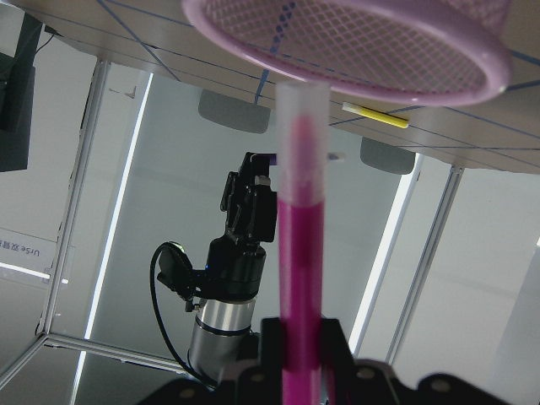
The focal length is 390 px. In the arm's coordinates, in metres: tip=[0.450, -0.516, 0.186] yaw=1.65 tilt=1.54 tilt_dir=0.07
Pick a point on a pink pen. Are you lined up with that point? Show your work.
Pink pen: at (302, 101)
Where the gripper would land if lowered vertically: (400, 32)
Error right in the image ≈ -0.029 m
Error up in the image ≈ 0.030 m (measured in the arm's xy plane; from this camera angle, the point appears below the landing spot)
Image right, in the arm's axes = (cos(yaw), sin(yaw)) = (cos(1.65), sin(1.65)) = (-0.079, 0.997)
Image up, in the arm's axes = (-sin(yaw), cos(yaw)) = (-0.997, -0.079)
Move = error right · image right + error up · image up = -0.029 · (-0.079, 0.997) + 0.030 · (-0.997, -0.079) = (-0.028, -0.031) m
New position = tip + move = (0.450, -0.516) + (-0.028, -0.031) = (0.422, -0.547) m
Distance to move = √((-0.028)² + (-0.031)²) = 0.042 m
Lined up (within 0.02 m)? 0.042 ≥ 0.02, so no
